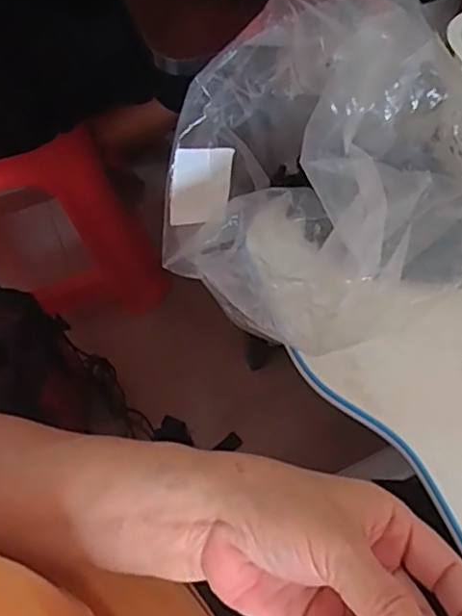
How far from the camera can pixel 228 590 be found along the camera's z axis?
11.16 inches

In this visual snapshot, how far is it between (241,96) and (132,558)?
310mm

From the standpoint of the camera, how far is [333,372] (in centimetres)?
43.1

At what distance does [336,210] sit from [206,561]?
197 millimetres

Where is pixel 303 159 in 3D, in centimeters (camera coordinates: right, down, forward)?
(4.2, -8.5, 34.1)

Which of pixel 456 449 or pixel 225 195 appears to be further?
pixel 225 195

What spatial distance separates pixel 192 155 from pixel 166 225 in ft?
0.19

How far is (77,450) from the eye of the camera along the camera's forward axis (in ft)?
1.06

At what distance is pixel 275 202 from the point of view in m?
0.48

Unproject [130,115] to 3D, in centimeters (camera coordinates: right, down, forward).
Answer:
(-13.8, -26.4, 82.1)

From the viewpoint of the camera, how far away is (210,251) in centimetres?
48.4

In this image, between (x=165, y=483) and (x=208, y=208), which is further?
(x=208, y=208)

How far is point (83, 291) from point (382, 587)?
2.938 feet

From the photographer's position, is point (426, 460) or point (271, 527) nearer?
point (271, 527)

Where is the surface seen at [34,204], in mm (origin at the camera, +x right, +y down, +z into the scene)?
(-407, -217, 1269)

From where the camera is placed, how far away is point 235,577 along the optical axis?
28.2cm

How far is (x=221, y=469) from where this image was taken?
0.29 meters

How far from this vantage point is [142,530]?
0.30 m

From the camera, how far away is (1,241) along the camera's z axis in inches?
51.01

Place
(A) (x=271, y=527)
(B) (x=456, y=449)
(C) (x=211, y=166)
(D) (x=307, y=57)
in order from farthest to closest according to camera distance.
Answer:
(C) (x=211, y=166) → (B) (x=456, y=449) → (D) (x=307, y=57) → (A) (x=271, y=527)

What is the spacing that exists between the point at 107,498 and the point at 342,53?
0.868ft

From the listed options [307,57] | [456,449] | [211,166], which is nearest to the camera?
[307,57]

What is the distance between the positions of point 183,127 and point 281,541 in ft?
0.96
